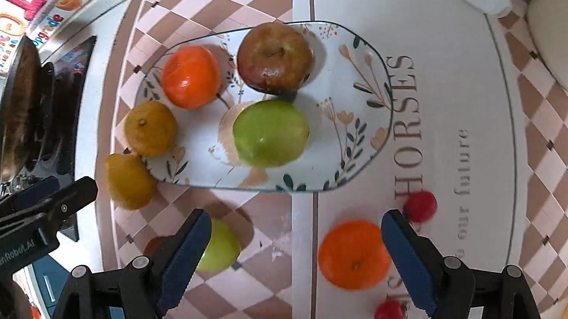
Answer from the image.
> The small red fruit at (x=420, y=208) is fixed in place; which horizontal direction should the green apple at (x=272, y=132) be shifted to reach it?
Right.
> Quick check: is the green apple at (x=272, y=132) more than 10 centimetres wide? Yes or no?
No.
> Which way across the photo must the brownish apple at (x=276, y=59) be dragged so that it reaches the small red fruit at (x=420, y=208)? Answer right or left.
Right.
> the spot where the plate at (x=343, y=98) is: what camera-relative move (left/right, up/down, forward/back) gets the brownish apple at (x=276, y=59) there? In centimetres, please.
6 centimetres to the right, 2 centimetres down and 4 centimetres forward.
